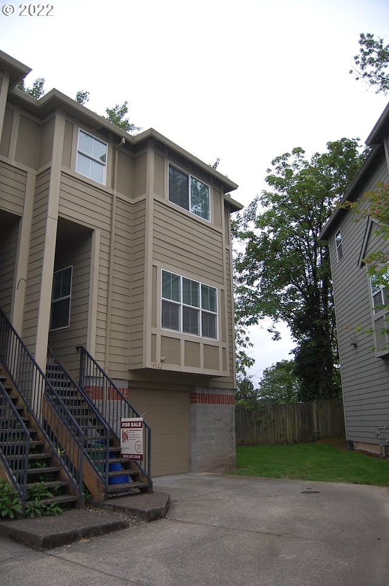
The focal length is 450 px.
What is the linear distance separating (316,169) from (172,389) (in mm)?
17366

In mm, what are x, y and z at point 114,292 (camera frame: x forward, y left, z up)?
(9844, 1765, 13)

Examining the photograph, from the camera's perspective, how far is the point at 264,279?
25297 millimetres

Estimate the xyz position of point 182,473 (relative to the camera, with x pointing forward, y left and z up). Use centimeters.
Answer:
(1056, 28, -426)

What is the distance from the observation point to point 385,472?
9734 mm

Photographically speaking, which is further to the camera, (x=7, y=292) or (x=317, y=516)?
(x=7, y=292)

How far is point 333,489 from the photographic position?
813 centimetres

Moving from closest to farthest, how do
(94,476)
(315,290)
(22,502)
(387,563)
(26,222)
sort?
(387,563) < (22,502) < (94,476) < (26,222) < (315,290)

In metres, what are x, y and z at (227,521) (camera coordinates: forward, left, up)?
(5.82, -0.43, -2.98)

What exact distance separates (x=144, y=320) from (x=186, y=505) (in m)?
4.02

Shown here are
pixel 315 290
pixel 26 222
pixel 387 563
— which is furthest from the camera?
pixel 315 290

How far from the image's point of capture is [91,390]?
8.77 metres

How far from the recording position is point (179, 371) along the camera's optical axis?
32.8 feet

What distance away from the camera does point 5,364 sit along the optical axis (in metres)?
8.19

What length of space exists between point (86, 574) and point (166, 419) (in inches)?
260

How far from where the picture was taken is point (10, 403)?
621cm

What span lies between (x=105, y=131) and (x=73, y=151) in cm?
123

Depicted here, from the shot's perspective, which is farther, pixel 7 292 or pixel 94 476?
pixel 7 292

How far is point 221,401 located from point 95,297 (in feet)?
15.2

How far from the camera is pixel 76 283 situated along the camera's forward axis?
987cm

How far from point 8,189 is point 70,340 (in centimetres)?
336

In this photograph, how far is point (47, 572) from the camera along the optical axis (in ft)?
13.0
